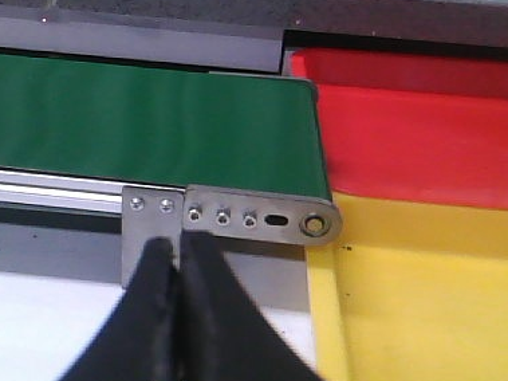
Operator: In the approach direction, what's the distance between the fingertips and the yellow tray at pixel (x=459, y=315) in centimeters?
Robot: 20.1 cm ahead.
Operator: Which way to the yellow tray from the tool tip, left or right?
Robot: From what I can see, right.
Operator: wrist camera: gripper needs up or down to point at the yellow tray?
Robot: I'd say down.
